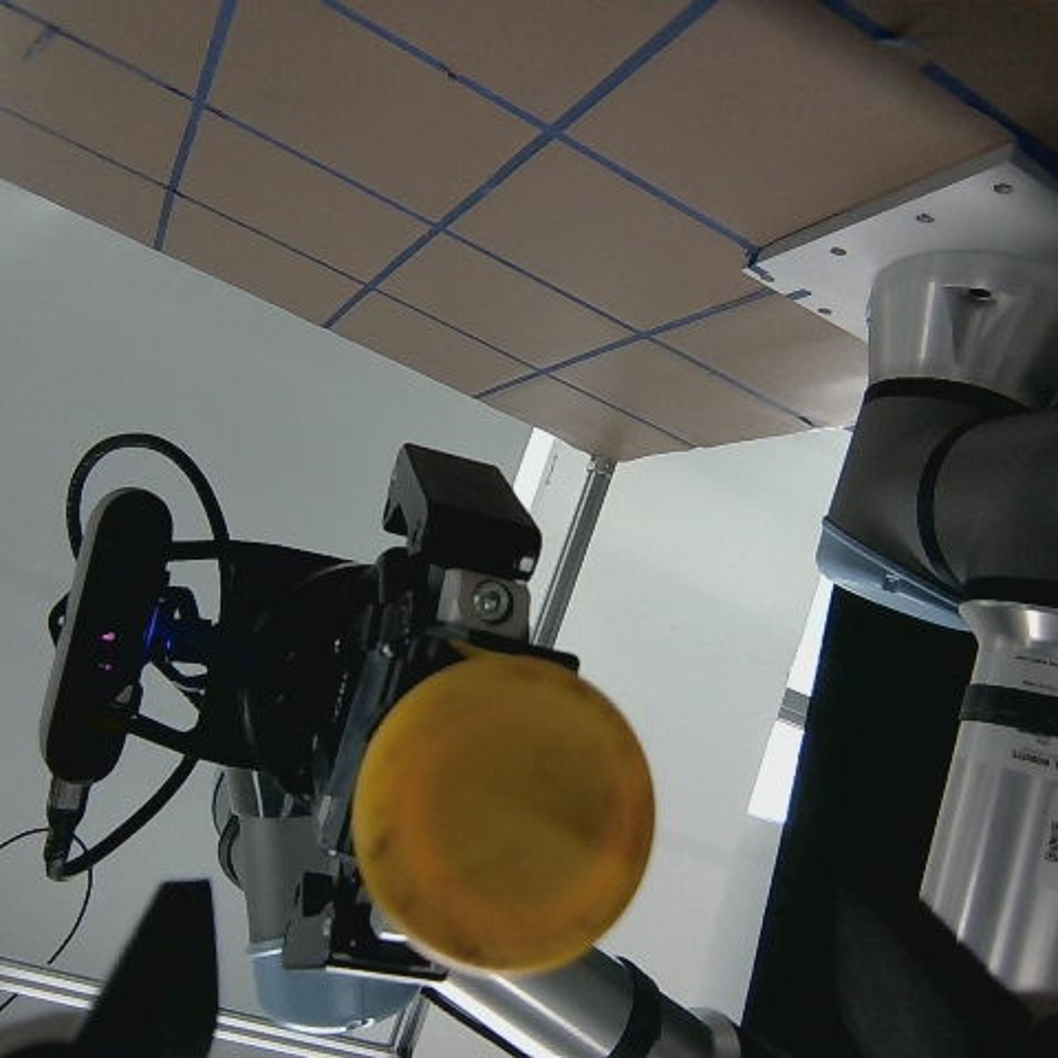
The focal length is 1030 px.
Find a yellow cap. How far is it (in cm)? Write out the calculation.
Pixel: (501, 803)
Opposite edges: (478, 966), (529, 657)
Size in the image = √((529 - 478)² + (966 - 657)²) = 313 px
Actual size ≈ 4.1 cm
Depth = focal length · actual size / size in the image = 1030 · 4.1 / 313 = 13.5 cm
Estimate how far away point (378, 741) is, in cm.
14.7
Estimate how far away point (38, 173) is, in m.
1.21
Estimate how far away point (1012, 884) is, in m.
0.54
